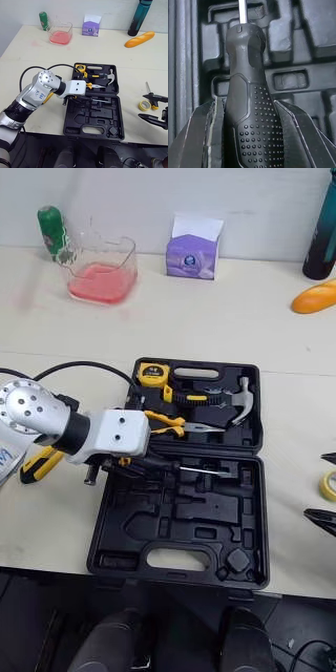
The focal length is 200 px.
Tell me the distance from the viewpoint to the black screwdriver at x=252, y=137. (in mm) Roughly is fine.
72 mm.
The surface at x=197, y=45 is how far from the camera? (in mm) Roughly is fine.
125 mm.
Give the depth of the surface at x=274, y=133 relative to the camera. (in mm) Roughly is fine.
76 mm.
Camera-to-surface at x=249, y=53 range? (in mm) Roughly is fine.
91 mm.
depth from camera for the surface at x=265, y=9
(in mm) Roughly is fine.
144 mm.
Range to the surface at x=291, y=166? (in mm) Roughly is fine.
66 mm.
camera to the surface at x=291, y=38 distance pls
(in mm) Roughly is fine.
128 mm.
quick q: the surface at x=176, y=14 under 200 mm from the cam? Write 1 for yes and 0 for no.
1
